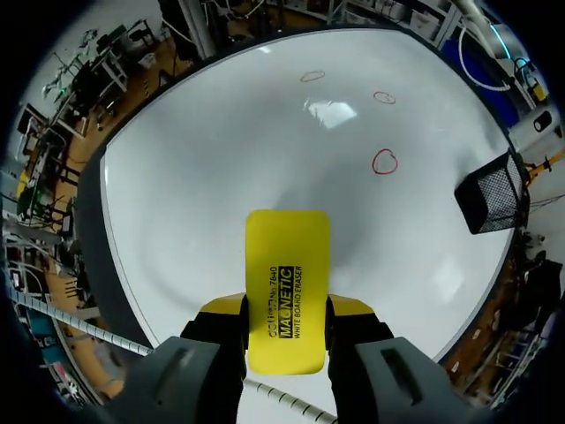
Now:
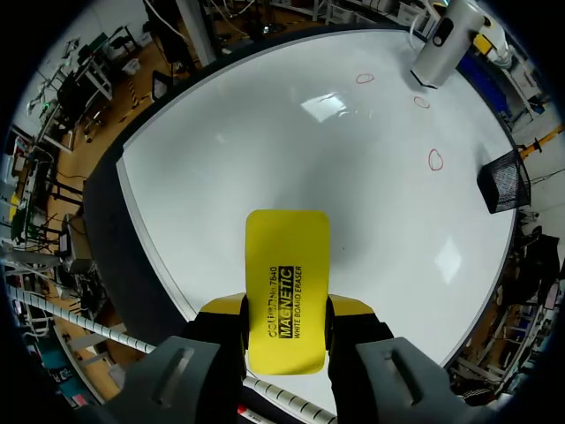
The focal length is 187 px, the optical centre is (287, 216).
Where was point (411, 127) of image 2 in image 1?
[357, 124]
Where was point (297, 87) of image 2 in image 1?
[235, 92]
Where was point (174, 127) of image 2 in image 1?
[138, 134]
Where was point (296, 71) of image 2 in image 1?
[242, 76]
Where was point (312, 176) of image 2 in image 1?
[219, 178]
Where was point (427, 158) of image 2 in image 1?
[372, 159]
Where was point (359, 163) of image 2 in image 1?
[269, 166]
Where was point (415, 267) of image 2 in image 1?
hidden
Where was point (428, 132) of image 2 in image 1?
[383, 130]
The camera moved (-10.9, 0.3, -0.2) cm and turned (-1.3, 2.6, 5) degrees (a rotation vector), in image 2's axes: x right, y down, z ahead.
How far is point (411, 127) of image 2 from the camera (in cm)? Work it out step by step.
Same point in image 1: (357, 124)
Lens distortion: too large to triangulate
Depth ≈ 19.5 cm
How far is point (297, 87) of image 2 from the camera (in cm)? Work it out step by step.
Same point in image 1: (235, 92)
Lens distortion: too large to triangulate
Depth ≈ 20.4 cm
